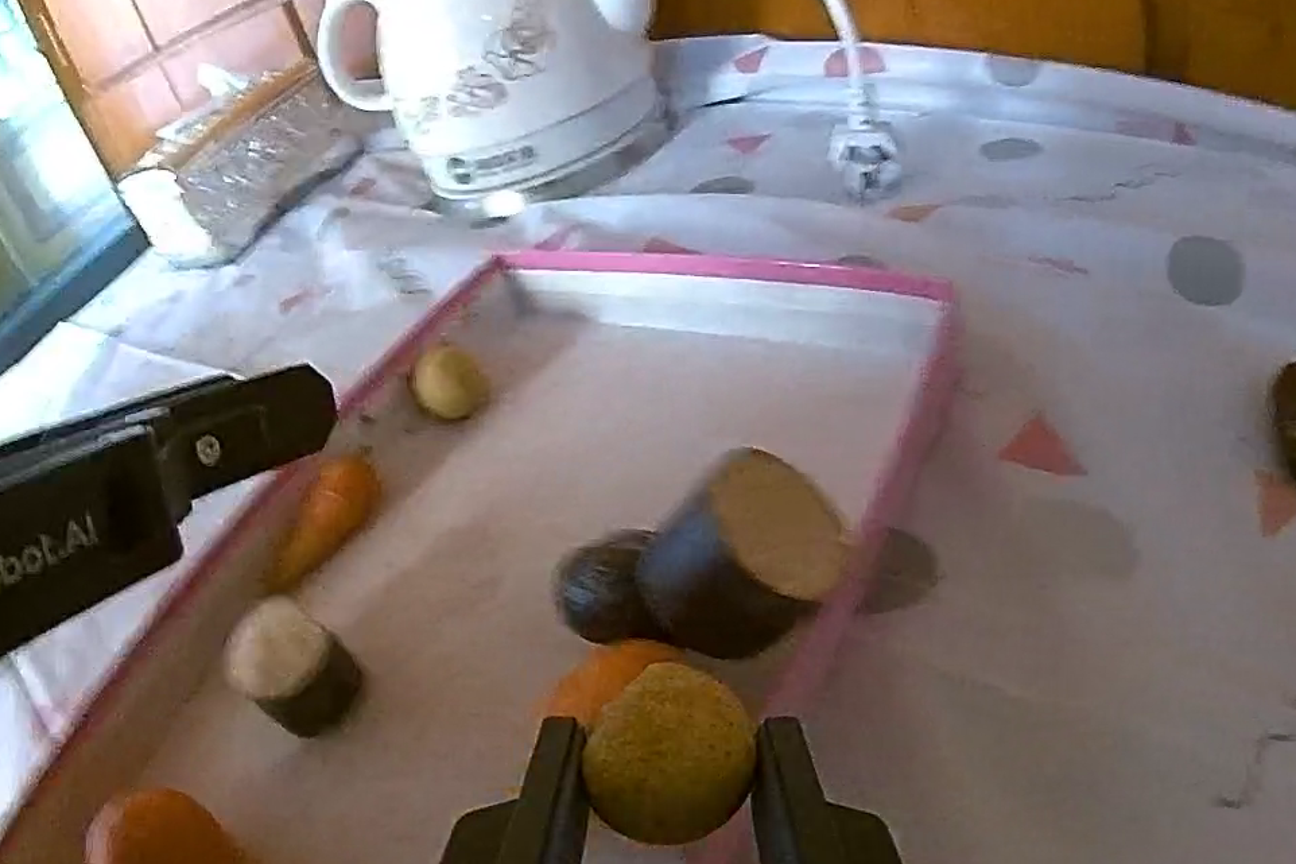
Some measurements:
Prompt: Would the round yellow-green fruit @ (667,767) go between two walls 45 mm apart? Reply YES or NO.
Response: YES

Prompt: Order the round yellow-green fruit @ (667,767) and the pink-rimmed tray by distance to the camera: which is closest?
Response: The round yellow-green fruit

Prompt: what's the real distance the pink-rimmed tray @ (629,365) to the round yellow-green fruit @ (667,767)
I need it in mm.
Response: 204 mm

